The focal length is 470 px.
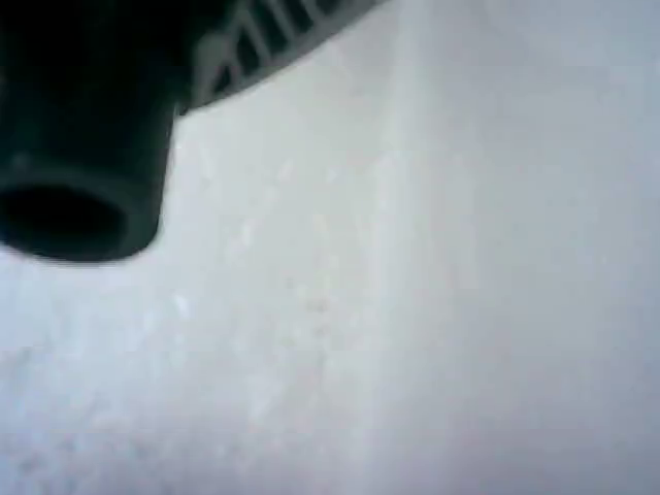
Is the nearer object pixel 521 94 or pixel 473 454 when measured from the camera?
pixel 521 94

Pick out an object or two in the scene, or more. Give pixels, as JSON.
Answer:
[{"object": "black sleeve", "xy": [77, 156]}]

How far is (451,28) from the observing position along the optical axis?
0.171 metres

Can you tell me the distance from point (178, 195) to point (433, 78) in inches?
4.54

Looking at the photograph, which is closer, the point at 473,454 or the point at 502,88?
the point at 502,88

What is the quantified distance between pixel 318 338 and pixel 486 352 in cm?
8.2

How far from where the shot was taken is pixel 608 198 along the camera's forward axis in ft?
0.635

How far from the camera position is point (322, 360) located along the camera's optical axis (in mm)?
236

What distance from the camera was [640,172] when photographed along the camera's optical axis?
18.8cm

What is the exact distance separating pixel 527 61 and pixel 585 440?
0.648 feet

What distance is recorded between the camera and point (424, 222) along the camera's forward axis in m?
0.203

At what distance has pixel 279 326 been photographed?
0.229 metres

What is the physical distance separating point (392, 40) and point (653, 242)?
14.0cm

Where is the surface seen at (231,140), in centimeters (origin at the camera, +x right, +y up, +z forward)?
(-3.8, 4.1, 19.2)

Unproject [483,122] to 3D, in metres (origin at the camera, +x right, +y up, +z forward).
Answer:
(0.062, 0.046, 0.184)

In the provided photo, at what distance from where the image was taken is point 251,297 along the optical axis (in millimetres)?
223

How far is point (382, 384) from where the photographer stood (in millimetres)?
240
